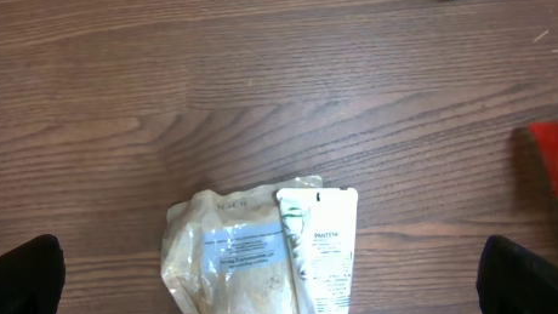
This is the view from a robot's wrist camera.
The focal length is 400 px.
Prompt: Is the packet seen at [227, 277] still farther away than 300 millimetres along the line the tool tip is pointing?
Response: No.

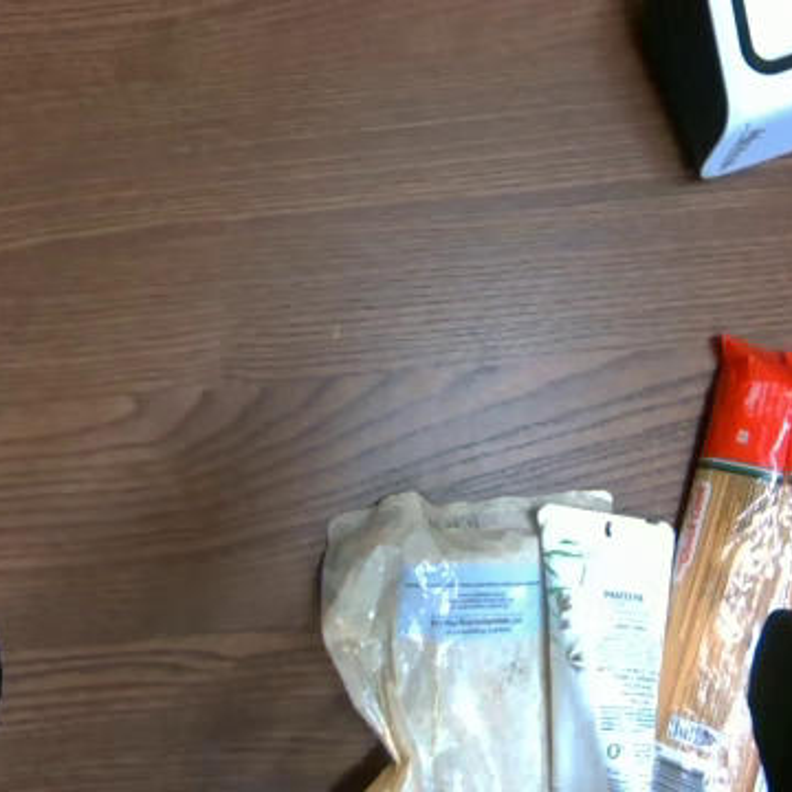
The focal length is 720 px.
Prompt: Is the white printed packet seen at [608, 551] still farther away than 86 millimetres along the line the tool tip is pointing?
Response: Yes.

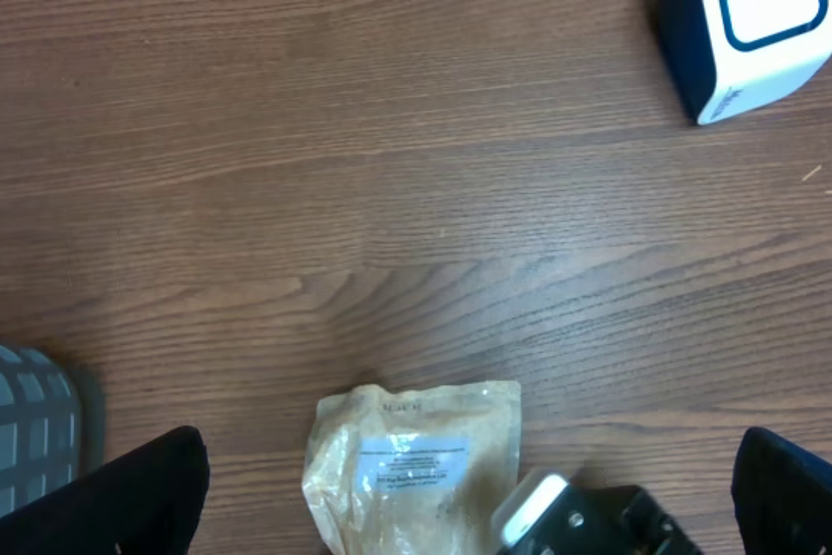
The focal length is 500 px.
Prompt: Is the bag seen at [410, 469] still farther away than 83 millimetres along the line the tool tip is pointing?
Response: Yes.

